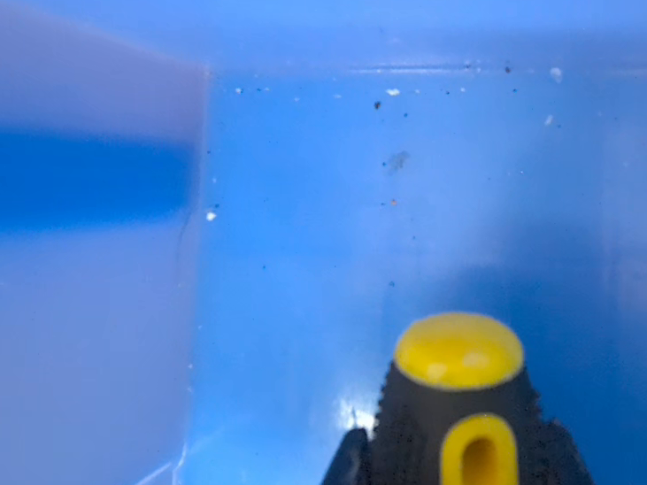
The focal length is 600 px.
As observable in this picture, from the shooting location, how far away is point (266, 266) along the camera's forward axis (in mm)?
131

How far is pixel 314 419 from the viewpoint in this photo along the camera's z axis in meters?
0.130

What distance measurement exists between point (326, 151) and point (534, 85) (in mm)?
44

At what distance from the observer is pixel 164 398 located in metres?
0.134

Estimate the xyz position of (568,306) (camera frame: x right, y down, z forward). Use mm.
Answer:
(46, 11, 108)

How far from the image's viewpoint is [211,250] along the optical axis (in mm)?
135

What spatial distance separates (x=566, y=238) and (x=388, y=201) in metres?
0.035

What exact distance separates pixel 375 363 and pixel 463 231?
1.17 inches

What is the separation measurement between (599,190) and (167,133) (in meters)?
0.083

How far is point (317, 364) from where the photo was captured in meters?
0.128

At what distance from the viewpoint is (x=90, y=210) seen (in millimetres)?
110

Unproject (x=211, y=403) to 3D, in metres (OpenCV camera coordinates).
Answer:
(-0.021, 0.029, 0.138)

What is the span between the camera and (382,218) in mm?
120

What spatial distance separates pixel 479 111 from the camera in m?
0.110

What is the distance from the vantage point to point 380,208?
12.0cm

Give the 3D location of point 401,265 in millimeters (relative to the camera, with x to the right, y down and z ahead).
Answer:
(16, 4, 120)
